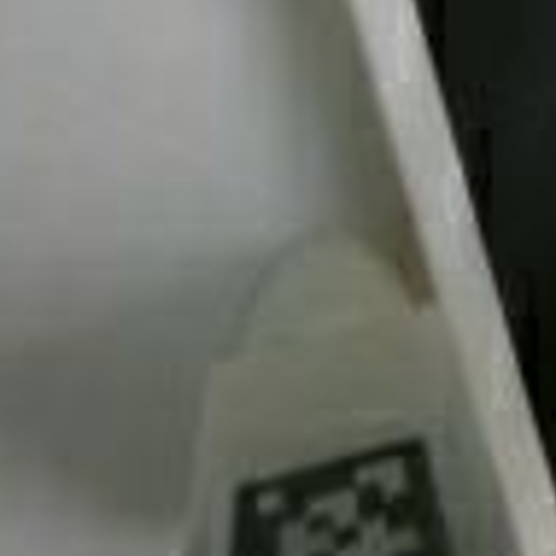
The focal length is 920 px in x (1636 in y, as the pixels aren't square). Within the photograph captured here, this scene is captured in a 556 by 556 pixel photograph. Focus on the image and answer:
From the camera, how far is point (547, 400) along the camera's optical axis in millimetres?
142

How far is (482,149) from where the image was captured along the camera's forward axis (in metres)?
0.14

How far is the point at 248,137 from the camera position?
0.12m

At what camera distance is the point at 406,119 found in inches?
4.25

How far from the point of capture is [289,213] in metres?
0.12

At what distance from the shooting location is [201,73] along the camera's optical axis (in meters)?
0.12

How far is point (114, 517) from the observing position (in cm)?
13.4

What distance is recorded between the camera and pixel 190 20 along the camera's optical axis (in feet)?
0.40

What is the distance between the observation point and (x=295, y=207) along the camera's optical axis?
12.4 centimetres

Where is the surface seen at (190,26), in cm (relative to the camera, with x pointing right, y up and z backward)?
(-1.1, 1.8, -12.2)
